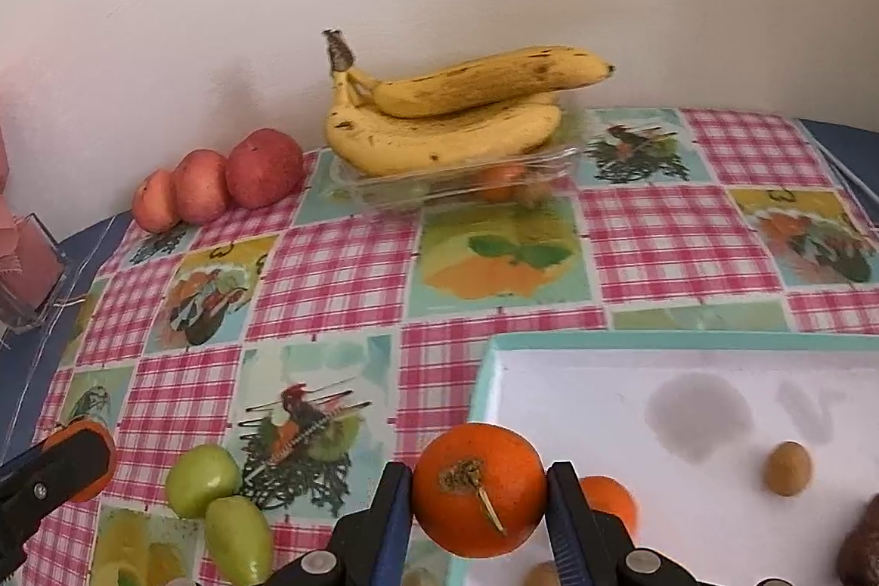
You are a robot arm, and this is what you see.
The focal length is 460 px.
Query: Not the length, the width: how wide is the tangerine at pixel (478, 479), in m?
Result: approx. 0.033 m
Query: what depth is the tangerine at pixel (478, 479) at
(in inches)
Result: approx. 4.1 in
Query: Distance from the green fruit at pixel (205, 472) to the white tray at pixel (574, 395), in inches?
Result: approx. 8.3 in
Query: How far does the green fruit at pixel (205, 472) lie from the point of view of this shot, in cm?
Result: approx. 22.5 cm
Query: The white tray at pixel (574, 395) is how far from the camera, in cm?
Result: approx. 24.3 cm
